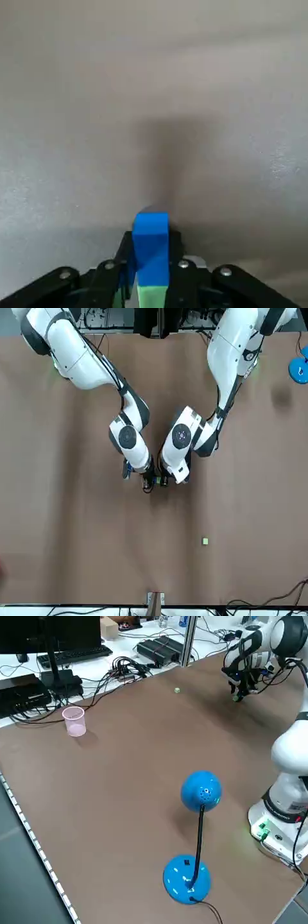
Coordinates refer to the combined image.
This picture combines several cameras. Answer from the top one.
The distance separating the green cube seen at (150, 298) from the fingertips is 31mm.
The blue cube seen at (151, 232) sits 130mm from the camera.
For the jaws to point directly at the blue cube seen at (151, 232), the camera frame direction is up.
